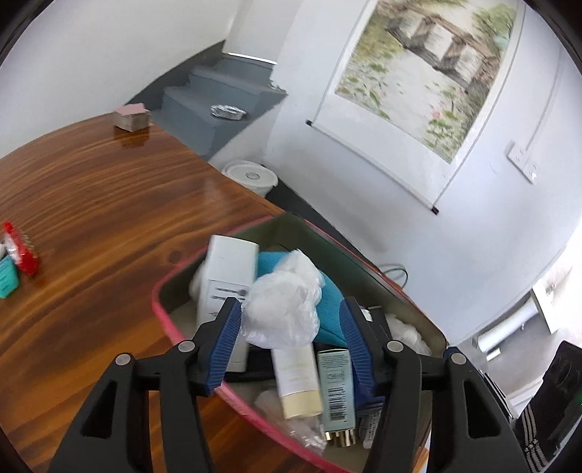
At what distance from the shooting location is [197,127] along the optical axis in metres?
1.15

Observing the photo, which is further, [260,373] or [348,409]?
[260,373]

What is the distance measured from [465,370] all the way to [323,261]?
0.696 feet

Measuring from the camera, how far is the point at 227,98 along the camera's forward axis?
48.25 inches

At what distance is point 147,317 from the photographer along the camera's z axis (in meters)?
0.17

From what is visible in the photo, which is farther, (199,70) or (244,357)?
(199,70)

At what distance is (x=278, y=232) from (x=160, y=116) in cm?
173.8

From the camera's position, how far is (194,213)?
28.2 centimetres

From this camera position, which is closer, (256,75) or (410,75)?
(410,75)

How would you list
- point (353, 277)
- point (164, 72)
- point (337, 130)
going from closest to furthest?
point (353, 277)
point (337, 130)
point (164, 72)

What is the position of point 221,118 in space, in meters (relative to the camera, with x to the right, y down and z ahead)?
(-0.368, -0.630, 1.060)

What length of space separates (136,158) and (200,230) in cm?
22.3

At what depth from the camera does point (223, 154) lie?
1239 mm

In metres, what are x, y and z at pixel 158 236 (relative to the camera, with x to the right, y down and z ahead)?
(-0.156, -0.002, 0.237)

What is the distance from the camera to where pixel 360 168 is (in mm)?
1058

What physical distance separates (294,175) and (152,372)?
1.35m

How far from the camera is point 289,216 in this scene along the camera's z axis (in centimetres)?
25.0

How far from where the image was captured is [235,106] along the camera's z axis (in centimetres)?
120.1

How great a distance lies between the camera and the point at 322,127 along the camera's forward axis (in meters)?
1.11

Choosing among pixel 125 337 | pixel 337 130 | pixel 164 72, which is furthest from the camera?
pixel 164 72

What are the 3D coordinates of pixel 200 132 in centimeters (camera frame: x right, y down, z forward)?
(-52.1, -60.5, 114.7)

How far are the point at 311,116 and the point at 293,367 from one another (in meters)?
1.25

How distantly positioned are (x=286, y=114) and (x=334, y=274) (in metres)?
1.25
